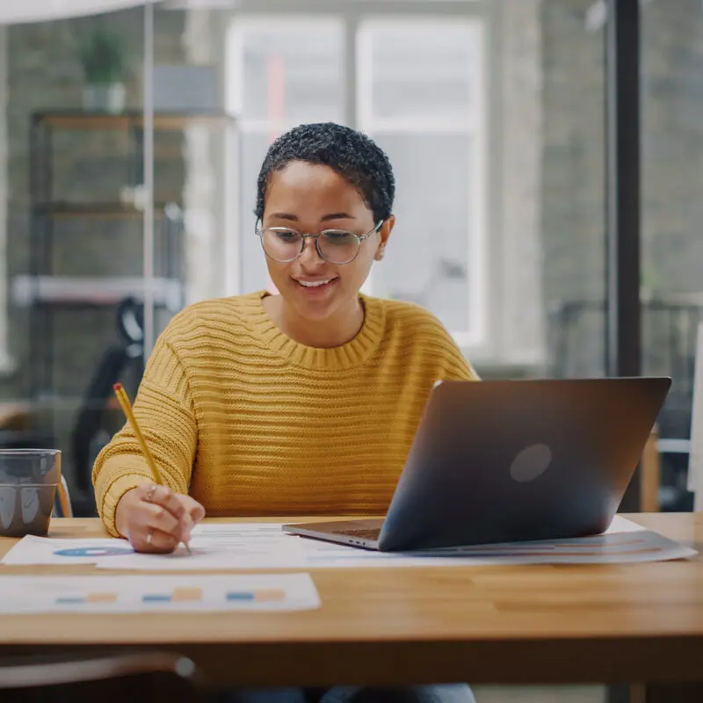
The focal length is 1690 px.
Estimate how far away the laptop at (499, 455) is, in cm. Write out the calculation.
Edges: (283, 528), (669, 380)
Real span ≈ 40.1 cm
Span in pixels = √((669 - 283)² + (528 - 380)²) = 413 px
Distance = focal length · real span / span in pixels = 1690 · 40.1 / 413 = 164.1 cm
